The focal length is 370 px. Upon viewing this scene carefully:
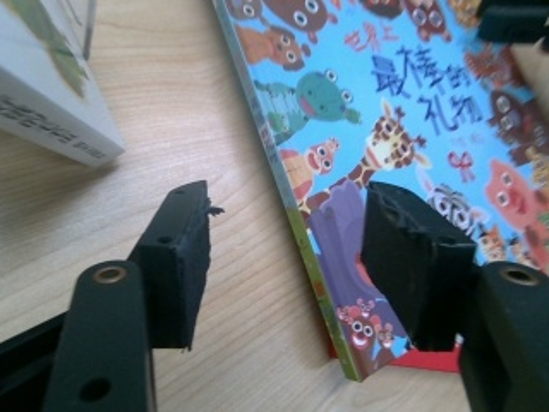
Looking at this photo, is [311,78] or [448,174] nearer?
[311,78]

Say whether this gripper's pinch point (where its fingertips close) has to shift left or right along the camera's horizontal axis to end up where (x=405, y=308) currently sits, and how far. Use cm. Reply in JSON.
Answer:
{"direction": "right", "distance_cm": 2.6}

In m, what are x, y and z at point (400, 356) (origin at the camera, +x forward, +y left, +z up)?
(0.178, -0.059, -0.070)

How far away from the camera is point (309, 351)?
0.180 meters

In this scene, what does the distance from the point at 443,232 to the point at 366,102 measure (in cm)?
15.9

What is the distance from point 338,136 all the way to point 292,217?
0.180 ft

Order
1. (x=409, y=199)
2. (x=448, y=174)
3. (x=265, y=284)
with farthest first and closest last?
(x=448, y=174), (x=265, y=284), (x=409, y=199)

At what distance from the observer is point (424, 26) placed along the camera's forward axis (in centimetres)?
27.8

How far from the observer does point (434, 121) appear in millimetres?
248

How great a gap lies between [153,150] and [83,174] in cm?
3.3

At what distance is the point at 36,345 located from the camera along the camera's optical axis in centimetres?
6.3

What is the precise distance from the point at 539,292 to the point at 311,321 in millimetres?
129

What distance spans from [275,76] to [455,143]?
0.440ft

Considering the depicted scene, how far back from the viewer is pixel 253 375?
16.4 centimetres

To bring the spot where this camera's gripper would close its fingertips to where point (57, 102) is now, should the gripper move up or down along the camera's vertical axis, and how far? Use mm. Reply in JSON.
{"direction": "up", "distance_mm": 35}

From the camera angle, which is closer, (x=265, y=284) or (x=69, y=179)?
(x=69, y=179)

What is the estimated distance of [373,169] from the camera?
207 mm

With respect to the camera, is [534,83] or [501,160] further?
[534,83]

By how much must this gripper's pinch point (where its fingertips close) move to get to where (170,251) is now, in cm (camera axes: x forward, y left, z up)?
(-4.1, 2.3, -0.3)

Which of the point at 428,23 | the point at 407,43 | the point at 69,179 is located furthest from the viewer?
the point at 428,23

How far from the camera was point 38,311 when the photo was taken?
0.430 feet

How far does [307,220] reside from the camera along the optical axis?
176 millimetres

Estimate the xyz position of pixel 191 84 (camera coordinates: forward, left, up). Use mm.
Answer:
(191, 44, 63)

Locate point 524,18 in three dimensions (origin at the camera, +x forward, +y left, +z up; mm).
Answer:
(274, -176, 133)

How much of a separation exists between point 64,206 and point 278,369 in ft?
0.386

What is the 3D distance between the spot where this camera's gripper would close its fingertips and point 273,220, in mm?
78

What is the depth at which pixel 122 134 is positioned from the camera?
0.543 feet
